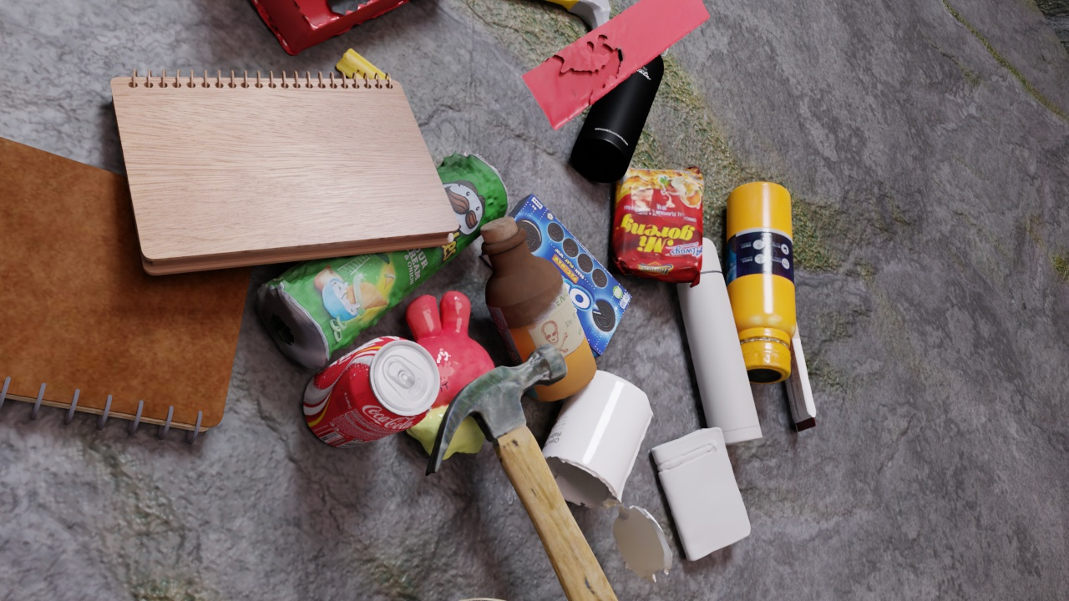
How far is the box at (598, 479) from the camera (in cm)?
66.0
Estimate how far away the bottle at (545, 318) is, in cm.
64.6
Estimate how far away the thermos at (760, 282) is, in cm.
89.1
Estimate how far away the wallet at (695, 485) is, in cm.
76.2
